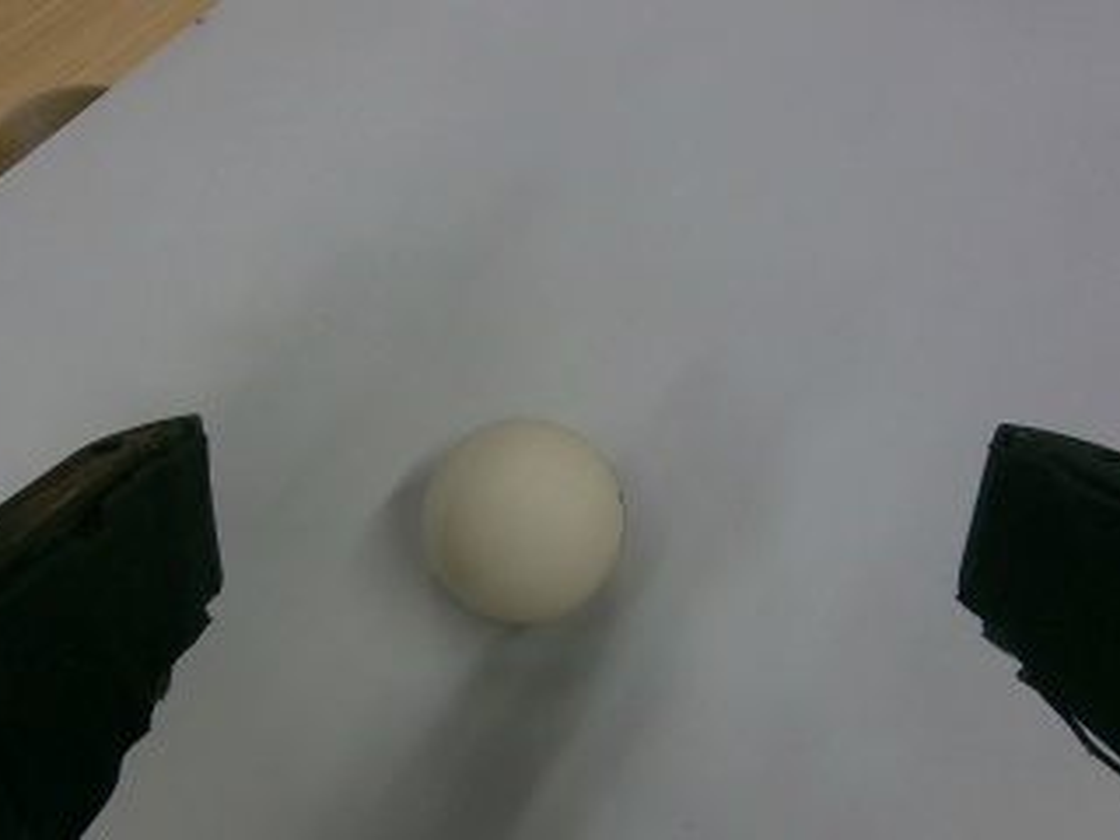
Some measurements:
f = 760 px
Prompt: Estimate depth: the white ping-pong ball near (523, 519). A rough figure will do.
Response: 14 cm.

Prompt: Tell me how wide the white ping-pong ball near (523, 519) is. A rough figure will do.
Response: 4 cm.

